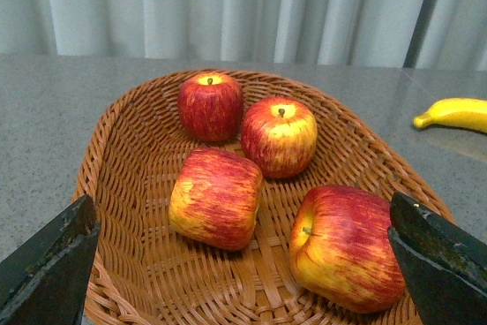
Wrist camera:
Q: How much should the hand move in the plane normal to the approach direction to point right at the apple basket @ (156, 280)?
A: left 4.1 centimeters, down 13.9 centimeters
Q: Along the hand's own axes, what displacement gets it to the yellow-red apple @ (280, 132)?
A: right 5.5 centimeters, down 8.5 centimeters, forward 17.7 centimeters
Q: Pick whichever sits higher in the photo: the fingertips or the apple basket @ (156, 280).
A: the fingertips
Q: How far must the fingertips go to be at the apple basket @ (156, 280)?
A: 16.3 centimeters
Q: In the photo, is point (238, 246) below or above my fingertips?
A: below
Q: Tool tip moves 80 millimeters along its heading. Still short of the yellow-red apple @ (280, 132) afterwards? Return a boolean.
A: true
